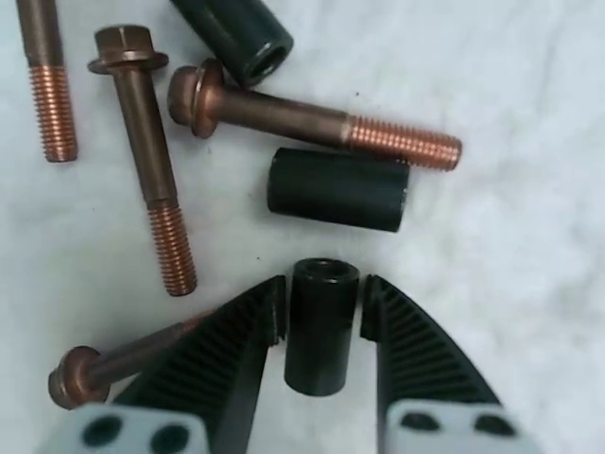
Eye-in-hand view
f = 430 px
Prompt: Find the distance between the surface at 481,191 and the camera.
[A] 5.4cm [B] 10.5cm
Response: B

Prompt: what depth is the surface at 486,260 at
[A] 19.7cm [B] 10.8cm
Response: B

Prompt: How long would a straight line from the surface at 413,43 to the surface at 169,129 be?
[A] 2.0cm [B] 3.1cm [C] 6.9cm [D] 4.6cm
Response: C

